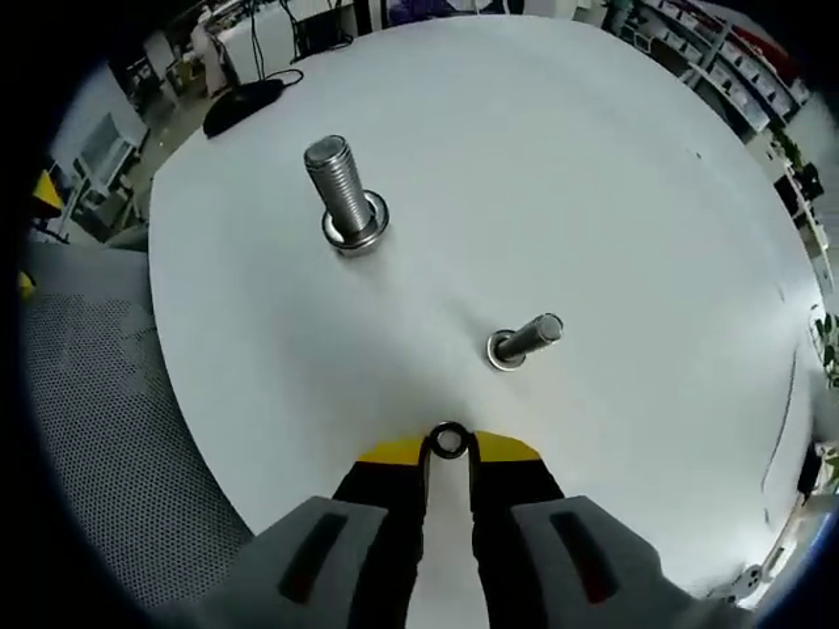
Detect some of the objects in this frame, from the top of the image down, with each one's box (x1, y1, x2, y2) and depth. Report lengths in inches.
- silver metal bolt: [304, 135, 389, 256], 4.9 in
- silver metal bolt: [486, 313, 564, 371], 4.5 in

